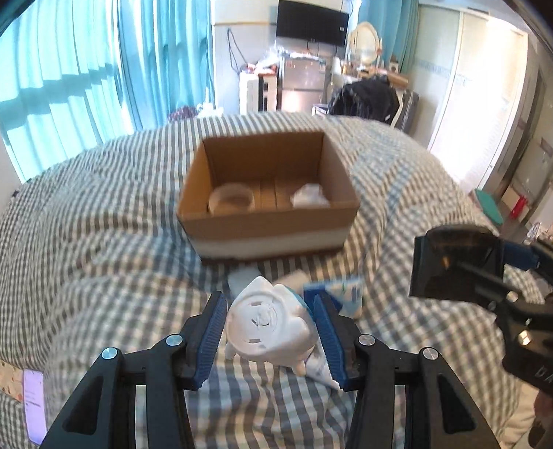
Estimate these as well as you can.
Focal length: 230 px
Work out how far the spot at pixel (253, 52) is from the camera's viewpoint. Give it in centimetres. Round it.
165 cm.
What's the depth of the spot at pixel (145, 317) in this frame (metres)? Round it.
0.20 m.
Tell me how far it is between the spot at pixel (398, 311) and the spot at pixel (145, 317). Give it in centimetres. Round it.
29 cm.
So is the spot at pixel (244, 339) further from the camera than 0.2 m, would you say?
No.
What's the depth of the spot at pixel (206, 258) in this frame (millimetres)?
307 mm.
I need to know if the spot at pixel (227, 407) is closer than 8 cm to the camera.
No.
